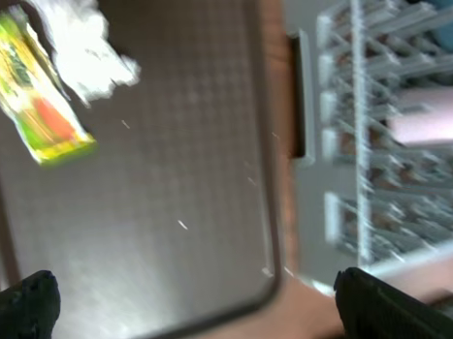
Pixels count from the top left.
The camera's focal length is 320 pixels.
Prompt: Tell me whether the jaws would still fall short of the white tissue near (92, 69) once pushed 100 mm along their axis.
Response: Yes

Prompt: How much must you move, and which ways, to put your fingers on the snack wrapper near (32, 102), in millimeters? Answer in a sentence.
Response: Seen from the gripper's frame, the fingertips reach the snack wrapper near (32, 102) by moving 146 mm to the left, 7 mm up and 211 mm forward.

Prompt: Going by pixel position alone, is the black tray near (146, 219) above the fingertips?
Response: Yes.

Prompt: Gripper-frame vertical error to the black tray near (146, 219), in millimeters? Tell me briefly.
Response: Go 119 mm down.

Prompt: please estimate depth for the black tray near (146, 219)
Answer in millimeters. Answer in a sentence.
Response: The z-distance from the camera to the black tray near (146, 219) is 338 mm.

